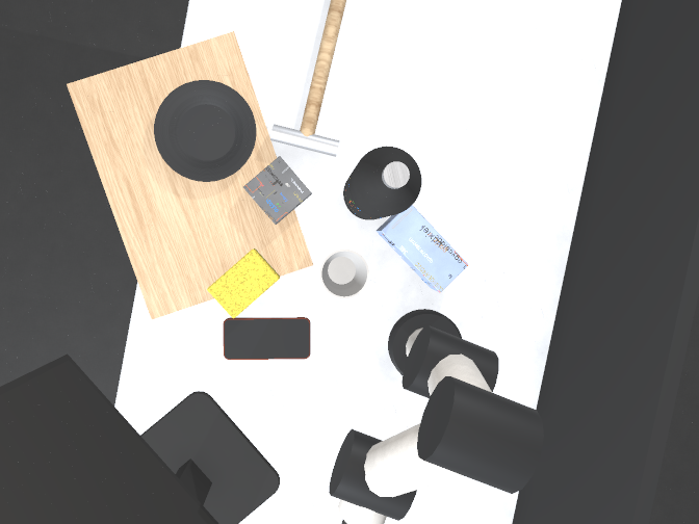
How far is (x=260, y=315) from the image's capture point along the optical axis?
3.172 ft

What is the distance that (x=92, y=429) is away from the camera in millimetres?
753

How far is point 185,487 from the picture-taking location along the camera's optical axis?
33.75 inches

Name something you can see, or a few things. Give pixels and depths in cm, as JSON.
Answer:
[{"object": "box", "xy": [422, 249], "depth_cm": 90.1}, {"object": "hammer", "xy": [316, 92], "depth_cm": 92.8}, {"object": "plate", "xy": [205, 130], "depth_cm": 94.1}, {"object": "cup", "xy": [344, 273], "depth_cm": 96.9}]

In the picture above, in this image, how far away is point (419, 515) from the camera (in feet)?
3.284

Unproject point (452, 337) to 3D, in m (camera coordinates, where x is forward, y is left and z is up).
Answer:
(0.787, -0.141, -0.103)

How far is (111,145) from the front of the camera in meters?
0.936

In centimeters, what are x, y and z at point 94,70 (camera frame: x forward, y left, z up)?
(174.6, 77.0, 57.9)

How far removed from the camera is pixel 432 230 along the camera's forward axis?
901 millimetres

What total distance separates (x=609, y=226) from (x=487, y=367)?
31.0 cm

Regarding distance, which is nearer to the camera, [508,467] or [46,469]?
[508,467]

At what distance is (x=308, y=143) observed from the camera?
93.2cm

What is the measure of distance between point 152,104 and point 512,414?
0.724 metres

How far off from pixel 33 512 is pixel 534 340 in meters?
0.770

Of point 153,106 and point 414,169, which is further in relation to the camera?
point 153,106

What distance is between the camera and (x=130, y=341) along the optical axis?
3.134 ft

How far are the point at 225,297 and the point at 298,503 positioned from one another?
376 mm
